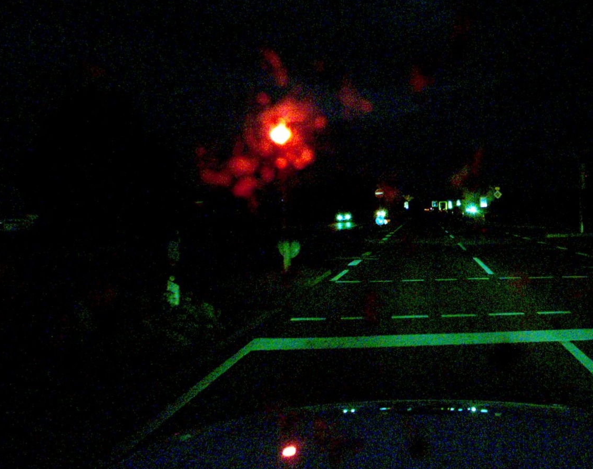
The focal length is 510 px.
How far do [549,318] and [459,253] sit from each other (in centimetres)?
1021

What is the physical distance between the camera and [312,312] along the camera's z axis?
7.86 m

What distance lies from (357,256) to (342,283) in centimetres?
624

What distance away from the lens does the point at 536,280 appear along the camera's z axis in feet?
32.3

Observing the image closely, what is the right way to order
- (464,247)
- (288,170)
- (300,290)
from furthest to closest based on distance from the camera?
(464,247), (288,170), (300,290)

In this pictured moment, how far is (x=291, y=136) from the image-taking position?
12480 millimetres

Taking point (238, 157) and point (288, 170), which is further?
point (238, 157)

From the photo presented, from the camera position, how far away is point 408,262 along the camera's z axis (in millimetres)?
14562

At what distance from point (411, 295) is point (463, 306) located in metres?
1.58

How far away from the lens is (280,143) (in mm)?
11985

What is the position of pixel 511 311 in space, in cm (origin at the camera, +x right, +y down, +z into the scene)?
(307, 112, 696)

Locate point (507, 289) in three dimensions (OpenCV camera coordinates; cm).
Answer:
(383, 102, 888)

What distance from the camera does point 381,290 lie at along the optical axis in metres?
9.60

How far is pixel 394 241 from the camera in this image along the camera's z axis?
25.0 metres

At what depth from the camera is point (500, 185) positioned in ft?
143

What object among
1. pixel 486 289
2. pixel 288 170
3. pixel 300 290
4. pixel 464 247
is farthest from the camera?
pixel 464 247

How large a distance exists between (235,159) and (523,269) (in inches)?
1151

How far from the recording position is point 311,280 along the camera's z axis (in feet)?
36.5

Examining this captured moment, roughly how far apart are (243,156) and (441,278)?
2911 cm

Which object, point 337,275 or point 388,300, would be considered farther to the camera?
point 337,275

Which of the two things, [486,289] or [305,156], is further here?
[305,156]

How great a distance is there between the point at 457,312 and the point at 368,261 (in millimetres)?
8173

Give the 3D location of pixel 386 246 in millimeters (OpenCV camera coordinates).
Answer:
(3726, 538, 21056)
